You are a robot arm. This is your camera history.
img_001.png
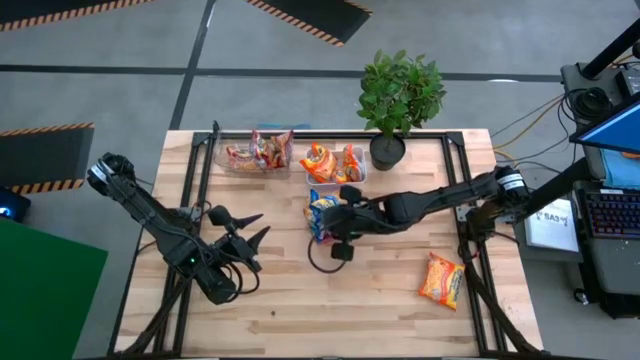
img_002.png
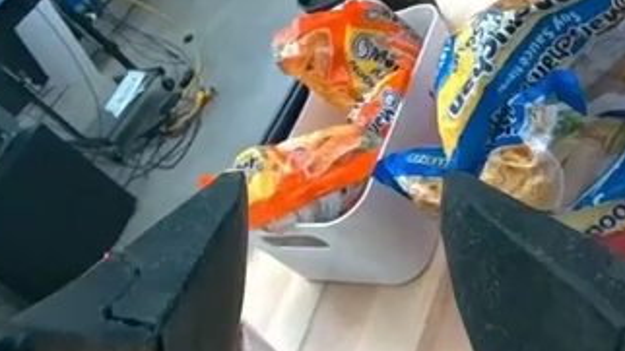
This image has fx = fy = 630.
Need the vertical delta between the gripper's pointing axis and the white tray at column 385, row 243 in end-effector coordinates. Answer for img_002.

down: 16.5cm

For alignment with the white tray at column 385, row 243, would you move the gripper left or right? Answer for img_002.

right

